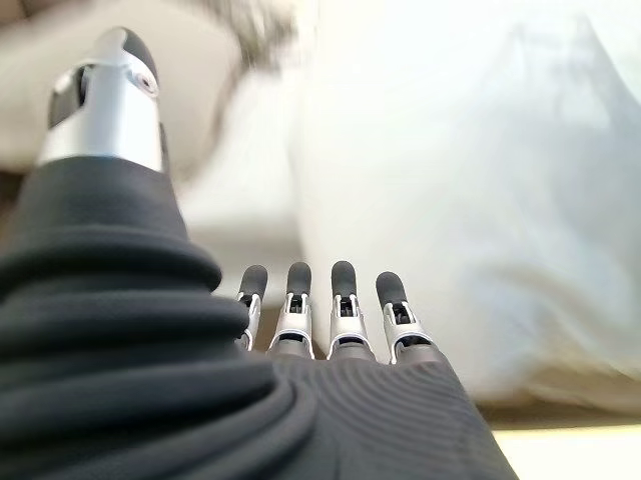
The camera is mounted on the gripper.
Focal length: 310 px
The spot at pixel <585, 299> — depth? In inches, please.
9.1 in
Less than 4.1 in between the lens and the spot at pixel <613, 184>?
No
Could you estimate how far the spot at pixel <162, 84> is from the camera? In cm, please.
61.6 cm
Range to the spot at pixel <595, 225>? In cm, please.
23.9 cm
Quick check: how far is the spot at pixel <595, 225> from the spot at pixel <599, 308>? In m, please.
0.061 m
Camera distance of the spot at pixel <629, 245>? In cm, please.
23.4 cm
